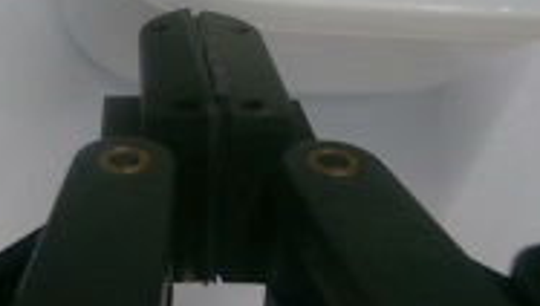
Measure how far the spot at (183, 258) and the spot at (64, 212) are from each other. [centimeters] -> 3 centimeters
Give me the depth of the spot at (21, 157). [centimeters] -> 14 centimeters
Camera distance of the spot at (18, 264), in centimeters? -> 7 centimeters
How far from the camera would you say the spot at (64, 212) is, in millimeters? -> 67 millimeters
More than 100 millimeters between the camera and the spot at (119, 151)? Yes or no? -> No
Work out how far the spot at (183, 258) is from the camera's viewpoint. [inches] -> 4 inches
